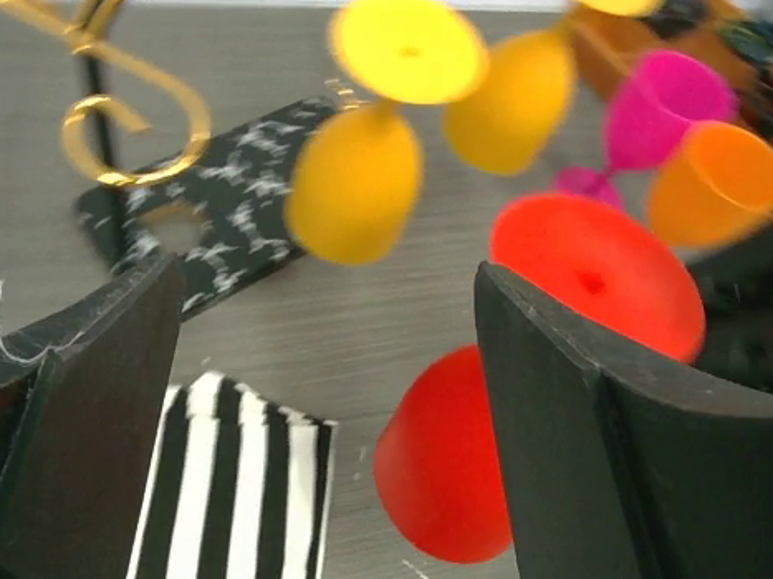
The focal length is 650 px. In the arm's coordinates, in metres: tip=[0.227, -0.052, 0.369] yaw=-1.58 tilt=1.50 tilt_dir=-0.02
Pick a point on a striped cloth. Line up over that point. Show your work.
Striped cloth: pixel (234, 507)
Where the gripper would land: (240, 522)
Offset right in the picture ≈ -0.006 m
Offset up in the picture ≈ 0.010 m
Picture right, in the arm's axes = (cos(yaw), sin(yaw)) = (cos(-1.58), sin(-1.58)) = (-0.009, -1.000)
Picture up, in the arm's axes = (-sin(yaw), cos(yaw)) = (1.000, -0.009)
Move = offset right × picture right + offset up × picture up = -0.006 × (-0.009, -1.000) + 0.010 × (1.000, -0.009) = (0.010, 0.006) m
New position = tip + move = (0.227, -0.052) + (0.010, 0.006) = (0.237, -0.046) m
Distance to move = √(0.010² + 0.006²) = 0.012 m
Lined up to begin with (within 0.02 m)? 0.012 < 0.02, so yes
